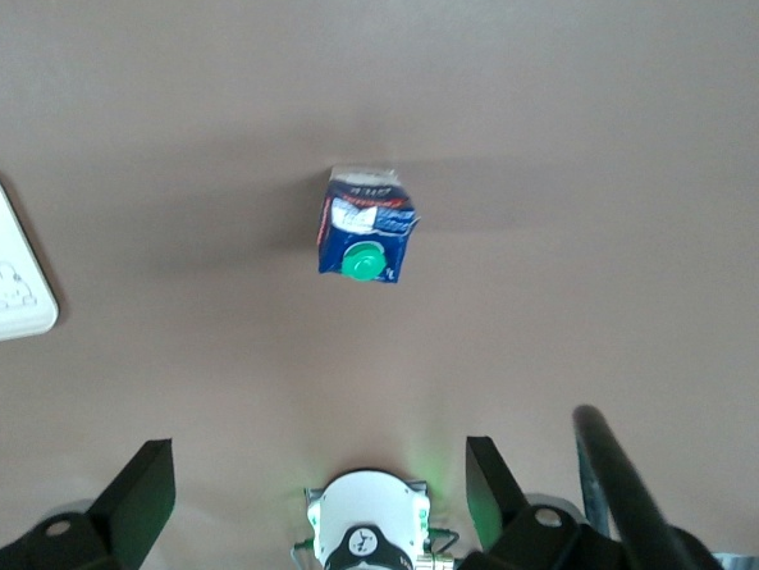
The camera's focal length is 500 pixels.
how far ahead of the gripper tips is the milk @ <367, 231> along its axis
Give it in inches. No need to be exact. Spell it out. -> Nine inches
Relative to my gripper, is the milk @ <367, 231> on the left or the right? -> Right
Identify whether the end effector should move up or down in the wrist image to point at the milk @ <367, 231>. -> Up
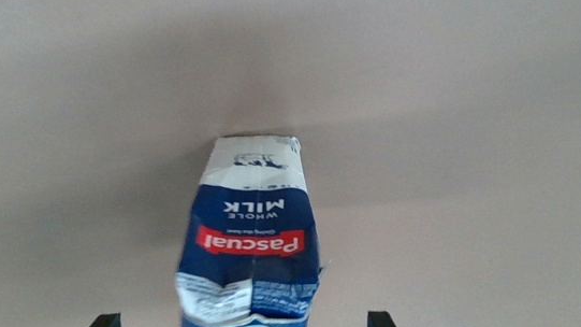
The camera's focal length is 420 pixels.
how far ahead of the gripper tips is the milk along its axis
Give it in inches. No need to be exact. Spell it out. -> One inch
Identify whether the end effector should move up or down in the wrist image to point at the milk. -> Up
